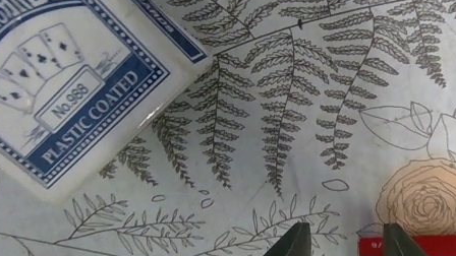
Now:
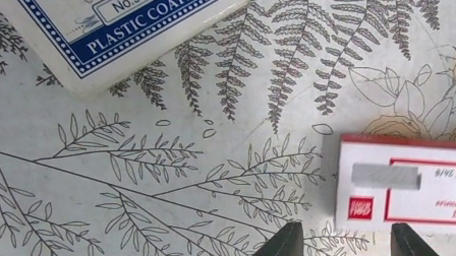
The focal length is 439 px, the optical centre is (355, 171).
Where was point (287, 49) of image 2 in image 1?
[276, 101]
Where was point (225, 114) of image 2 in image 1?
[219, 182]
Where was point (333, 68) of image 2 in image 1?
[338, 114]
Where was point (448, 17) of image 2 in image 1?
out of view
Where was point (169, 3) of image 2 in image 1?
[108, 98]
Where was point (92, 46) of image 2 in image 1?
[47, 156]
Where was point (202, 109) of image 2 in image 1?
[193, 180]
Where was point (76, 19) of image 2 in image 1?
[24, 133]
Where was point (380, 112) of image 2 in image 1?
[408, 157]
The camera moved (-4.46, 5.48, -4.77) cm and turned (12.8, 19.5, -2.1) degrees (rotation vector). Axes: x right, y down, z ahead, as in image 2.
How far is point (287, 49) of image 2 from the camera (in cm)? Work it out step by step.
In image 1: (276, 101)
Lens distortion: small
Corrected for the turn = (276, 101) rotated by (-12.8, -19.5, 2.1) degrees = (107, 192)
Shift in x = 107 - 287 = -180 px
Pixels from centre = 107 - 355 = -248 px
Depth = (focal length · move right - pixels from centre · move ahead) / shift = (439 · (-4.46) - (-248) · (-4.77)) / (-180) = (-1957.94 - 1182.96) / (-180) = -3140.9 / (-180) = 17.4 cm
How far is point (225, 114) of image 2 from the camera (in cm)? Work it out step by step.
In image 1: (219, 182)
Lens distortion: small
Corrected for the turn = (219, 182) rotated by (-12.8, -19.5, 2.1) degrees = (16, 286)
Shift in x = 16 - 225 = -209 px
Pixels from centre = 16 - 355 = -339 px
Depth = (focal length · move right - pixels from centre · move ahead) / shift = (439 · (-4.46) - (-339) · (-4.77)) / (-209) = (-1957.94 - 1617.03) / (-209) = -3574.97 / (-209) = 17.1 cm
